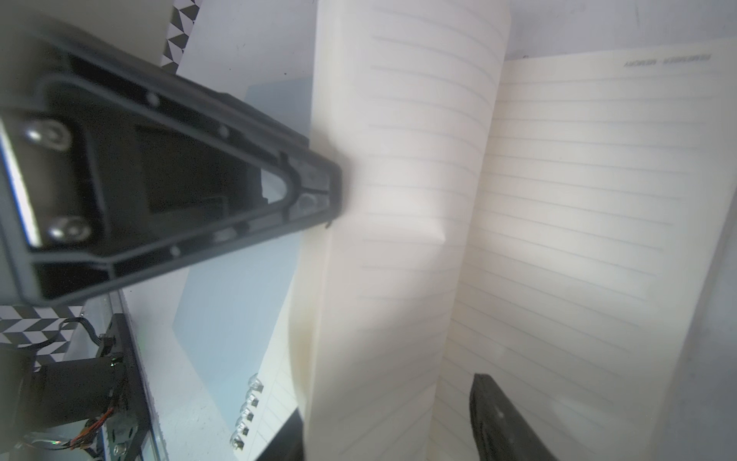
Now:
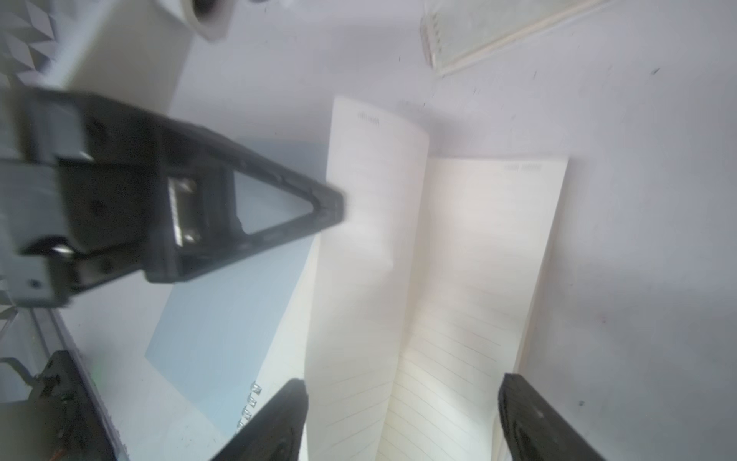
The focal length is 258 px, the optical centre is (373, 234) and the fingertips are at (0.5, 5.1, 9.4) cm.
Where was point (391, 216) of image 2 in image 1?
[439, 165]
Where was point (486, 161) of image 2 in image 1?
[603, 55]
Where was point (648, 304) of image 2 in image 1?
out of view
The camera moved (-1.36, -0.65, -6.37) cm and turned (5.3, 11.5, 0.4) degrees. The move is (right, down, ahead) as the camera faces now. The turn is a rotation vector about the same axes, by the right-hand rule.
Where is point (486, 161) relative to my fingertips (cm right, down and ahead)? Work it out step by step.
In image 1: (603, 55)
Lens distortion: small
With the camera's turn undone = (603, 55) rotated by (-5.3, -11.5, -0.4) degrees = (514, 108)
Shift in y = 108 − 161 = -53 px
Pixels from centre = 108 − 234 = -126 px
Depth = (focal length × move down − pixels from centre × move ahead) / shift = (258 × (-0.65) − (-126) × (-6.37)) / (-53) = (-167.7 − 802.62) / (-53) = -970.32 / (-53) = 18.3 cm
Right of the camera ≈ 8.0 cm
Down from the camera ≈ -4.8 cm
Offset = (right, down, depth) − fingertips = (8.0, -4.8, 18.3) − (0.5, 5.1, 9.4) = (7.5, -9.9, 8.9) cm
Between the fingers? no
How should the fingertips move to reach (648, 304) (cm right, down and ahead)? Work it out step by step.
In image 1: out of view, so can't triangulate
Estimated depth ≈ 13.5 cm
Right of the camera ≈ 14.4 cm
Down from the camera ≈ 3.4 cm
Offset = (right, down, depth) − fingertips = (14.4, 3.4, 13.5) − (0.5, 5.1, 9.4) = (13.9, -1.7, 4.1) cm
Between the fingers? no
